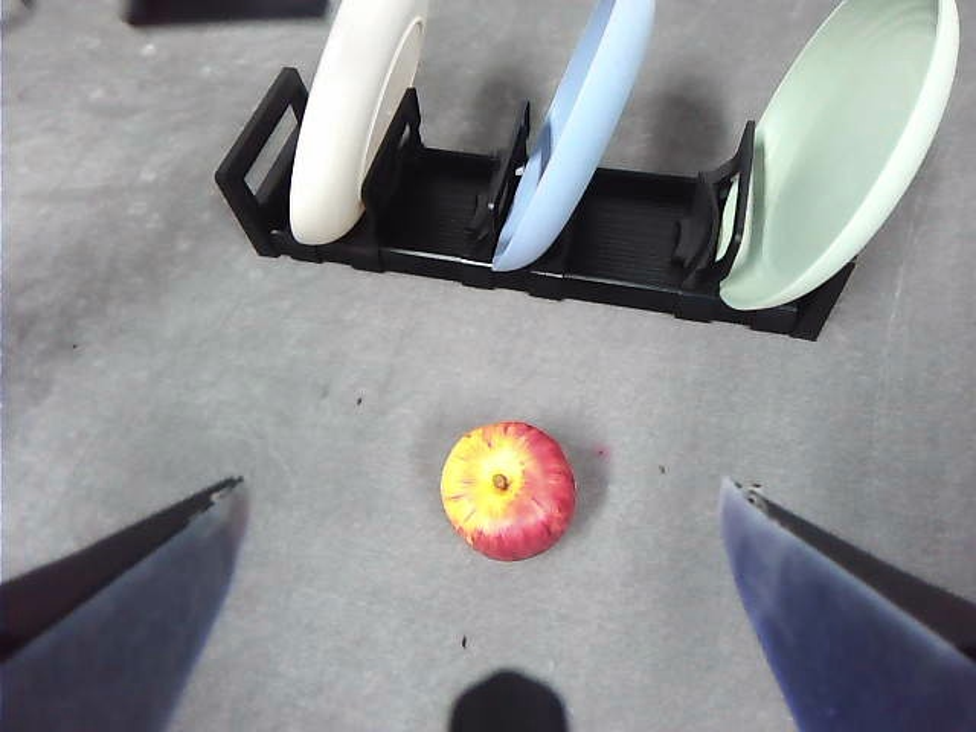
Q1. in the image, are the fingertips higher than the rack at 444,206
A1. No.

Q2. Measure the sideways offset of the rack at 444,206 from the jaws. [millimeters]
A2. 41 mm left, more or less.

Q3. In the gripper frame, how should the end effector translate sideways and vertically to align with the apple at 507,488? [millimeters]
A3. You'd move 4 mm right and 113 mm down.

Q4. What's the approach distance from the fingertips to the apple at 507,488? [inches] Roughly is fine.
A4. Approx. 7 in.

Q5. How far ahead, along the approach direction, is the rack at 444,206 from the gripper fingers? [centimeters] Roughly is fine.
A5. Roughly 42 cm.

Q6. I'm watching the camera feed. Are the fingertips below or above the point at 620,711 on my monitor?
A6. In the frame, the fingertips are above the point at 620,711.

